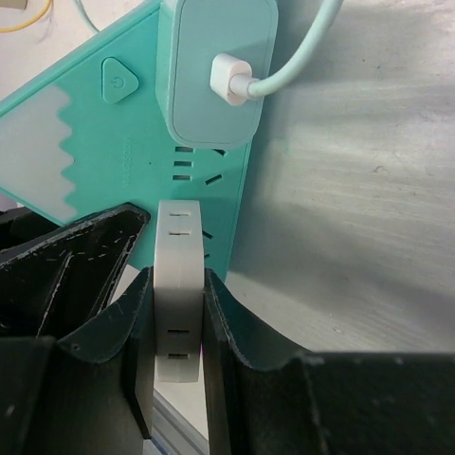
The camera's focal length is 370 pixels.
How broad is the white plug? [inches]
0.6 in.
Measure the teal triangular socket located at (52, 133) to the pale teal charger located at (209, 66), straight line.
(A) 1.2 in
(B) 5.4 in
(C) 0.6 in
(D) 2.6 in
D
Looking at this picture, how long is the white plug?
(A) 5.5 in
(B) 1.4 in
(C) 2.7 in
C
